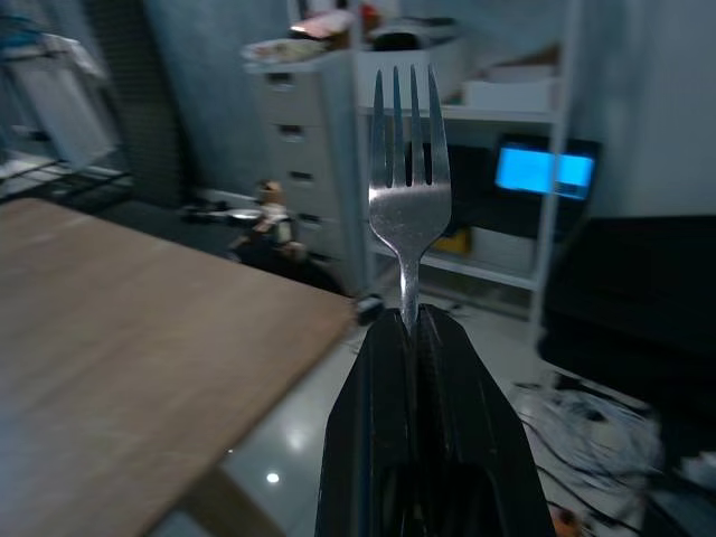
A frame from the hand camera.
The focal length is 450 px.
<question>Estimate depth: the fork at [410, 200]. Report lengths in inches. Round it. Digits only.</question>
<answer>5</answer>
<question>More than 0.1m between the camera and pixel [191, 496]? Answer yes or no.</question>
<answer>yes</answer>
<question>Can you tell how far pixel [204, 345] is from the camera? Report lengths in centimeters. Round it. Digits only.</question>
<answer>36</answer>
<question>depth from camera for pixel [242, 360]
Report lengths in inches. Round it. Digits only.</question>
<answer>13</answer>
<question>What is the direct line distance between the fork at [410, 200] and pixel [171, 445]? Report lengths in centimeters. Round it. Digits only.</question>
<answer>25</answer>
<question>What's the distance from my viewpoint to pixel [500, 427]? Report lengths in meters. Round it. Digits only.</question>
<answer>0.07</answer>
